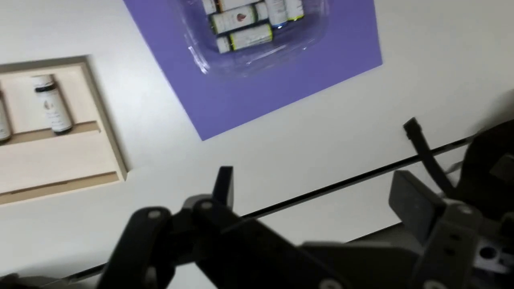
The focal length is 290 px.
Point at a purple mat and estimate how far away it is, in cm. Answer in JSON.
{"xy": [241, 104], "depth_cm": 47.2}
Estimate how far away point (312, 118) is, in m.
0.513
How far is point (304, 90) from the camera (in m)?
0.486
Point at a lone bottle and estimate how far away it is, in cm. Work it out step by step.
Location: (52, 106)
Edges: (40, 75), (65, 133)
Size in pixels = √((65 − 40)² + (133 − 75)²) = 63 px
Real size ≈ 8.1 cm
Distance from the camera = focal length × real size / size in pixels = 290 × 8.1 / 63 = 37.3 cm
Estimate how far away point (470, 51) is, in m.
0.529
